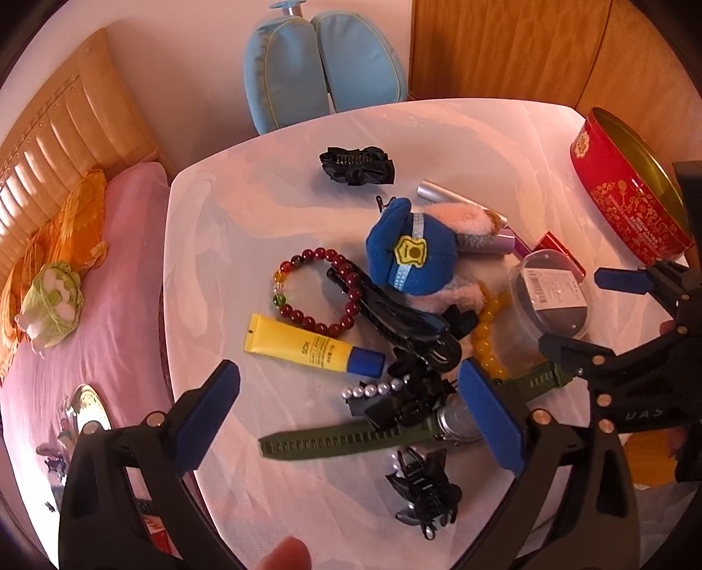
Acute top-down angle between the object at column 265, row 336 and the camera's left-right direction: 11°
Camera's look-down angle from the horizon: 66°
